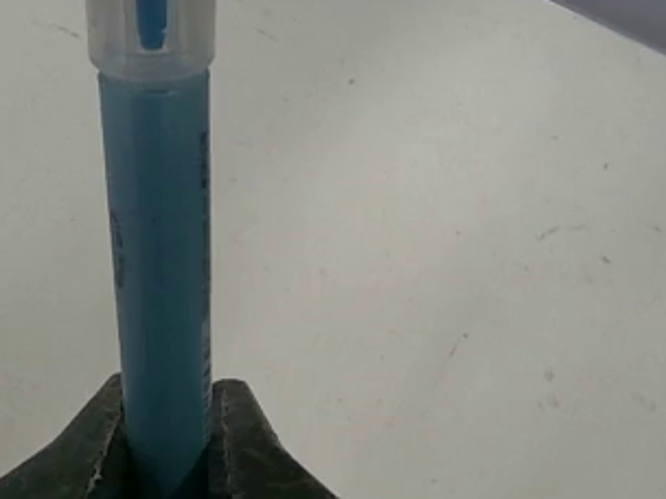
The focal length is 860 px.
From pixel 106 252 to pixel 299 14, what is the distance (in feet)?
0.841

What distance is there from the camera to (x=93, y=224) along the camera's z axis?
458 mm

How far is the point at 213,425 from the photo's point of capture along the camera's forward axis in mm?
115

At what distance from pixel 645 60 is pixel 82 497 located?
2.185 feet

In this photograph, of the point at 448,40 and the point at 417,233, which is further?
the point at 448,40

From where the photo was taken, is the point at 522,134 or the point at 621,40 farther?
the point at 621,40

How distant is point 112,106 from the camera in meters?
0.085

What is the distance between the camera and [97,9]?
81 mm

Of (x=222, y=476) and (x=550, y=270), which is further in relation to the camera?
(x=550, y=270)

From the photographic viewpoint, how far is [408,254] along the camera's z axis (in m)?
0.500

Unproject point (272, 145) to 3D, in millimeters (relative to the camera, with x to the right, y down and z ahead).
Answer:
(-38, -63, 530)

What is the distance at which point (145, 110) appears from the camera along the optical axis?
85mm

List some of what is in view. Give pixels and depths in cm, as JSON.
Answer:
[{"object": "thin blue pen", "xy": [152, 272], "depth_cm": 9.4}]

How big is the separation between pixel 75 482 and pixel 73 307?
346 millimetres

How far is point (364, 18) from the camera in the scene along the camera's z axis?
632mm

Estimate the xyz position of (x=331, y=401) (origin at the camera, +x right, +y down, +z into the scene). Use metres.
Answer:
(-0.001, 0.076, 0.427)

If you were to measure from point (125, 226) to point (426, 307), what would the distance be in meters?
0.396

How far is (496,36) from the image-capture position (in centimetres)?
65.6
